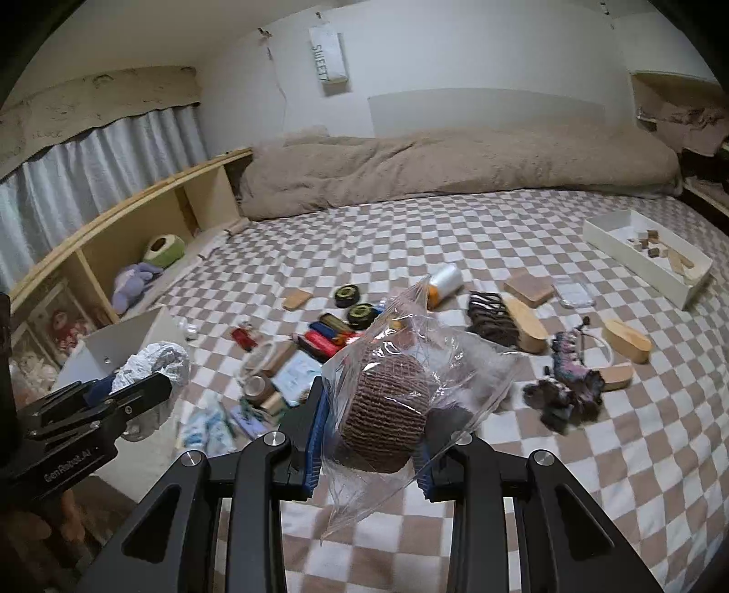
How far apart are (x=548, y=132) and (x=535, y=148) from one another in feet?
0.507

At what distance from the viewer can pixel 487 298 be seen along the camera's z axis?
359mm

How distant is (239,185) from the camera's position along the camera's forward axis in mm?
1042

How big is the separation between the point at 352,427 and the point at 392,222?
0.735 metres

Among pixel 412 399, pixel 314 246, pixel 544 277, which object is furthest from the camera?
pixel 314 246

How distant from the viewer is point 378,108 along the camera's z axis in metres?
0.980

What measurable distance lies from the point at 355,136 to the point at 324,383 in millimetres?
1274

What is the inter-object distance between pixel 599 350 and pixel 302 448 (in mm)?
398

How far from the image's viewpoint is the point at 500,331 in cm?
30.1

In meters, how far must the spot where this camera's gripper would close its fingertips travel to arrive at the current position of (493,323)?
0.232

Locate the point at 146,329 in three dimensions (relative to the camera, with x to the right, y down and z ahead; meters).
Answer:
(-0.388, 0.027, 0.384)

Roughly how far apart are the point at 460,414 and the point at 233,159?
1274 millimetres

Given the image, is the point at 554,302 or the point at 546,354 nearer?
the point at 546,354

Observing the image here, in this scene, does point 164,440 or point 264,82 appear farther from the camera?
point 264,82

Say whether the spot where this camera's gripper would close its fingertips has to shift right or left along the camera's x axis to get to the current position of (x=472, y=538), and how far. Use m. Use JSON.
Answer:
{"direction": "right", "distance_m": 0.020}

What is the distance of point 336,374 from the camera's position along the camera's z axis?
9.9cm

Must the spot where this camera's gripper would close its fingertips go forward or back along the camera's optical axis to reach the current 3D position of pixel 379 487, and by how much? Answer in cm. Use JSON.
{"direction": "back", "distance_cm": 4.7}

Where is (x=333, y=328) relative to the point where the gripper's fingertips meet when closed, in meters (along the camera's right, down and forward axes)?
(-0.054, -0.015, 0.317)

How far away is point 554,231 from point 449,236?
0.270m

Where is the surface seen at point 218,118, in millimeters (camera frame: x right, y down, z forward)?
(-769, -1013, 1042)

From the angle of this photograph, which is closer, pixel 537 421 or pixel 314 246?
pixel 537 421

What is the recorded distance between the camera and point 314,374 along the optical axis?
0.345 meters

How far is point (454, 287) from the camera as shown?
0.446 m

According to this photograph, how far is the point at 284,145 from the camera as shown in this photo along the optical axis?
3.206 ft

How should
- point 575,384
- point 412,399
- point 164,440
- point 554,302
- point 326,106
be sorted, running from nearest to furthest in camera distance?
point 412,399
point 575,384
point 164,440
point 554,302
point 326,106

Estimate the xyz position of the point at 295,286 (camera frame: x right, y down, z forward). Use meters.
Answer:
(-0.155, -0.061, 0.599)

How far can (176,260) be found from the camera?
2.672 ft
